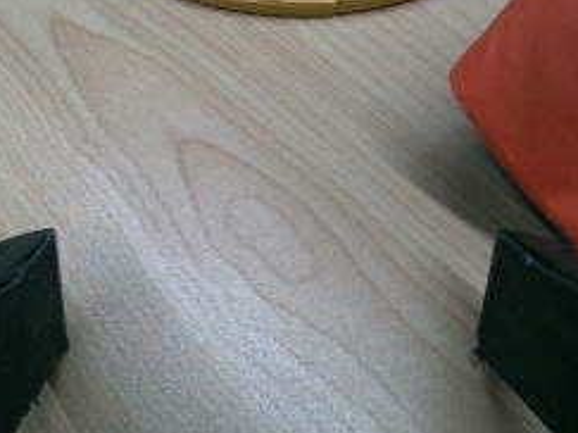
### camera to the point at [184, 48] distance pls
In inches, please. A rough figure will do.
5 inches

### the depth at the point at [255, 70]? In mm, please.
134 millimetres

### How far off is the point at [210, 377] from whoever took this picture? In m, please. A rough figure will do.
0.10 metres

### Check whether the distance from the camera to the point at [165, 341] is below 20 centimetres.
Yes

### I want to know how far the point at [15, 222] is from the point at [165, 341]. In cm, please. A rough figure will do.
4 centimetres

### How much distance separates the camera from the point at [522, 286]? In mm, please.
82 millimetres

